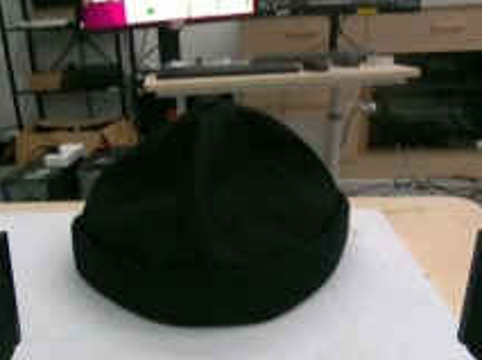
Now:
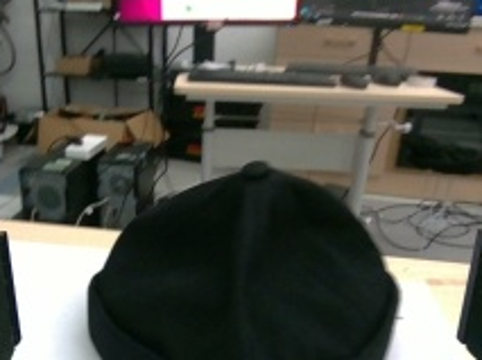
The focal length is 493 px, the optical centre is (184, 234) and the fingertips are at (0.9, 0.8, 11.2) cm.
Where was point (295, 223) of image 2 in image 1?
[249, 147]
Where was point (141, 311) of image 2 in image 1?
[118, 229]
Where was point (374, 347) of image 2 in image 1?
[326, 241]
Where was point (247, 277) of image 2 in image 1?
[207, 186]
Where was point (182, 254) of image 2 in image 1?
[151, 184]
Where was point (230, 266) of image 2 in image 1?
[192, 180]
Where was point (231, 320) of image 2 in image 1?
[195, 220]
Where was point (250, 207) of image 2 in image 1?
[204, 129]
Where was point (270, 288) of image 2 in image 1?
[228, 197]
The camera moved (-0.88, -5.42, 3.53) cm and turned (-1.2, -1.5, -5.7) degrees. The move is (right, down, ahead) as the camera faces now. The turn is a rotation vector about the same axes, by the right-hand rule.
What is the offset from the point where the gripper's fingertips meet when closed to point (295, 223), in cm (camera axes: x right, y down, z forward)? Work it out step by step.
Same point in image 1: (249, 147)
Lens distortion: small
Without the rotation = (249, 147) rotated by (1.2, 1.5, 5.7) degrees = (271, 144)
Disparity in y = 144 − 223 = -79 px
Pixels from centre = 144 − 234 = -90 px
Depth = (focal length × move down − pixels from centre × move ahead) / disparity = (493 × (-5.42) − (-90) × 3.53) / (-79) = (-2672.06 − (-317.7)) / (-79) = -2354.36 / (-79) = 29.8 cm
Right of the camera = (x − centre x) × depth / focal length = (295 − 184) × 29.8 / 493 = 6.7 cm
Down from the camera = (y − centre y) × depth / focal length = (223 − 234) × 29.8 / 493 = -0.7 cm
Offset = (right, down, depth) − fingertips = (6.7, -0.7, 29.8) − (0.9, 0.8, 11.2) = (5.8, -1.5, 18.6) cm
Between the fingers? no
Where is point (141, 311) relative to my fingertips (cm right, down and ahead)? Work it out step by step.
Same point in image 1: (118, 229)
Lens distortion: small
Without the rotation = (118, 229) rotated by (1.2, 1.5, 5.7) degrees = (132, 213)
Disparity in y = 213 − 311 = -98 px
Pixels from centre = 213 − 234 = -21 px
Depth = (focal length × move down − pixels from centre × move ahead) / disparity = (493 × (-5.42) − (-21) × 3.53) / (-98) = (-2672.06 − (-74.13)) / (-98) = -2597.93 / (-98) = 26.5 cm
Right of the camera = (x − centre x) × depth / focal length = (141 − 184) × 26.5 / 493 = -2.3 cm
Down from the camera = (y − centre y) × depth / focal length = (311 − 234) × 26.5 / 493 = 4.1 cm
Offset = (right, down, depth) − fingertips = (-2.3, 4.1, 26.5) − (0.9, 0.8, 11.2) = (-3.2, 3.3, 15.3) cm
Between the fingers? no
